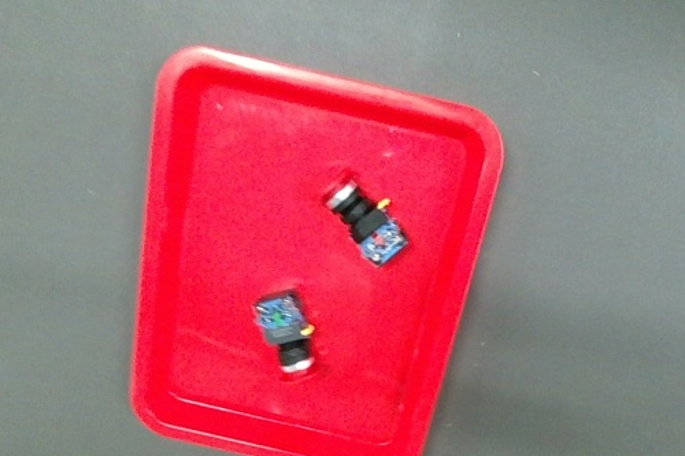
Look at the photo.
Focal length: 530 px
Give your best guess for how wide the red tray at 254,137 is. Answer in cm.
26.6 centimetres
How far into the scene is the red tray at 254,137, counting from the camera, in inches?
Approximately 16.8 inches.
